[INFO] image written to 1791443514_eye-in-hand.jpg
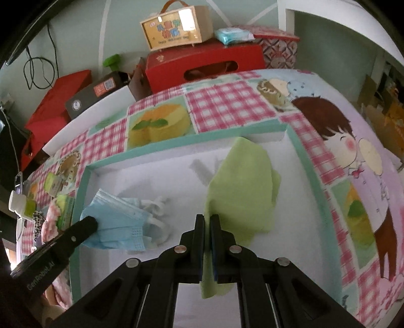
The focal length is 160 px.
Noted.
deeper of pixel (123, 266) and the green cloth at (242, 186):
The green cloth at (242, 186).
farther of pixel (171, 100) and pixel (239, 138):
Pixel (171, 100).
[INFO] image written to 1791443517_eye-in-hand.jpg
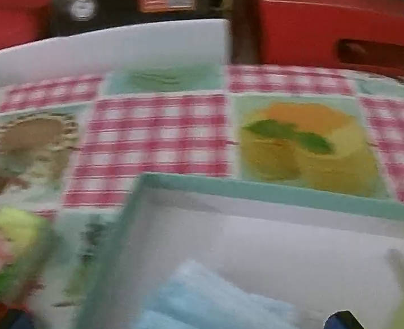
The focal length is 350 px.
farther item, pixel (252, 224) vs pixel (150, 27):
Pixel (150, 27).
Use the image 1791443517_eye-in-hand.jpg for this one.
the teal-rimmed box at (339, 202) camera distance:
7.7 inches.
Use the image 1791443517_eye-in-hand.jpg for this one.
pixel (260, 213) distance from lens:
8.4 inches.
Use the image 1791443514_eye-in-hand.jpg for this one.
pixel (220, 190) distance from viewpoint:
5.7 inches.
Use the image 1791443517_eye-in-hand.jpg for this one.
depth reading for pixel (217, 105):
11.8 inches.
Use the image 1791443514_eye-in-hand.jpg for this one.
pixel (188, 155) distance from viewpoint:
7.5 inches.
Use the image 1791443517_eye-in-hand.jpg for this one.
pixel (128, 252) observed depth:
7.7 inches.
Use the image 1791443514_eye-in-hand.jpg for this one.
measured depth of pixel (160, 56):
13.5 inches.
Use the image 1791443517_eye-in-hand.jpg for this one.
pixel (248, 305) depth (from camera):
6.1 inches.
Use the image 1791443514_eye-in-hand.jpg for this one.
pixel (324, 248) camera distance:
4.1 inches.
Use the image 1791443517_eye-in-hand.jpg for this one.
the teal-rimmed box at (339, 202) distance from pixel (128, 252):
5.1 inches.
